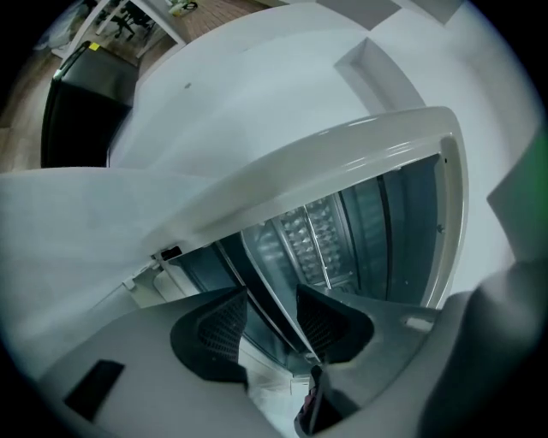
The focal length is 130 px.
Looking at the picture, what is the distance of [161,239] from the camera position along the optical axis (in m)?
0.07

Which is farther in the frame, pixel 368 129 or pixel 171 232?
pixel 171 232

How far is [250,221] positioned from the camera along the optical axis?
0.206ft

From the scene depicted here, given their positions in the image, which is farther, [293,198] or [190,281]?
[190,281]

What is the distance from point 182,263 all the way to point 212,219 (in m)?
0.07

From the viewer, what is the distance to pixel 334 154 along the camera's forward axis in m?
0.05

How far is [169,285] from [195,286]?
25mm

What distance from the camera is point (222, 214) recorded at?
0.06 m

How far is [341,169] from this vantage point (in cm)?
4.7

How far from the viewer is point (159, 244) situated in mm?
73

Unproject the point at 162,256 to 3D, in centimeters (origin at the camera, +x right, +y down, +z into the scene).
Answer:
(-8.6, 2.8, 8.0)

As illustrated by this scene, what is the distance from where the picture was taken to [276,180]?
0.05 meters

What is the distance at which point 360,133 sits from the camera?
41 millimetres

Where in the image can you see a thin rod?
[318, 253]

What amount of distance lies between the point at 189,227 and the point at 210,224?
0.048 feet

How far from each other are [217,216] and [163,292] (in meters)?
0.08

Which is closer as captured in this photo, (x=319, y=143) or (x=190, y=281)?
(x=319, y=143)

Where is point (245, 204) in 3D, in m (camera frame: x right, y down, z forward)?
(-0.013, -0.007, 0.057)
